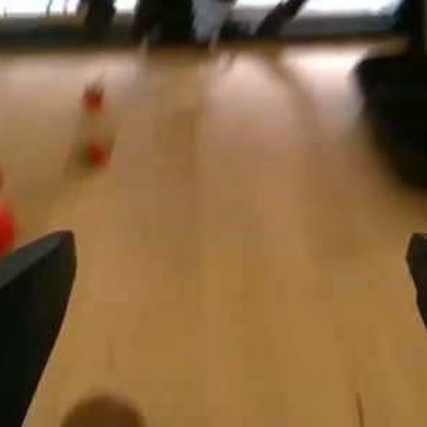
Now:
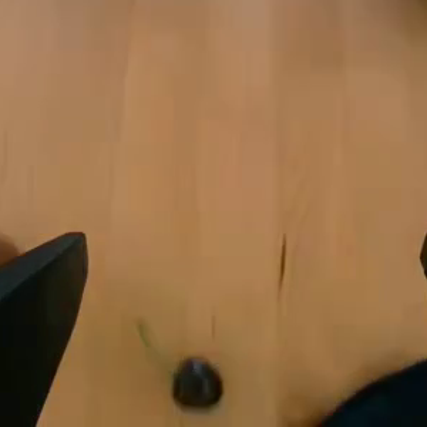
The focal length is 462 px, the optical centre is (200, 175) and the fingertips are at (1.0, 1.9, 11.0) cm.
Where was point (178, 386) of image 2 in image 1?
out of view
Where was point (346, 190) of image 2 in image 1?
[393, 348]
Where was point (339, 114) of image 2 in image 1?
[367, 288]
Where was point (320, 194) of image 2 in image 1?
[374, 354]
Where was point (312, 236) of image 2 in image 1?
[379, 391]
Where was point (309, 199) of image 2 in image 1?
[366, 360]
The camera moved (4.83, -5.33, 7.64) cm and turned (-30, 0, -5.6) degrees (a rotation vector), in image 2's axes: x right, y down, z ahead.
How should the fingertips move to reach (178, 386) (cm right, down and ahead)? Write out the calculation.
In image 1: out of view, so can't triangulate
Depth ≈ 22.6 cm
Right of the camera = (x - centre x) × depth / focal length = (178 - 200) × 22.6 / 462 = -1.1 cm
Down from the camera = (y - centre y) × depth / focal length = (386 - 175) × 22.6 / 462 = 10.3 cm
Offset = (right, down, depth) - fingertips = (-1.1, 10.3, 22.6) - (1.0, 1.9, 11.0) = (-2.1, 8.4, 11.6) cm
Between the fingers? no
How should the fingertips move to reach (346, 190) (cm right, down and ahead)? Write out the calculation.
In image 1: (393, 348)
Lens distortion: small
Without the rotation = (393, 348) rotated by (30, 0, 5.6) degrees = (376, 115)
Shift in y = 115 - 190 = -75 px
Pixels from centre = 115 - 175 = -60 px
Depth = (focal length × move down - pixels from centre × move ahead) / shift = (462 × (-5.33) - (-60) × 7.64) / (-75) = (-2462.46 - (-458.4)) / (-75) = -2004.06 / (-75) = 26.7 cm
Right of the camera = (x - centre x) × depth / focal length = (346 - 200) × 26.7 / 462 = 8.4 cm
Down from the camera = (y - centre y) × depth / focal length = (190 - 175) × 26.7 / 462 = 0.9 cm
Offset = (right, down, depth) - fingertips = (8.4, 0.9, 26.7) - (1.0, 1.9, 11.0) = (7.4, -1.0, 15.7) cm
Between the fingers? no
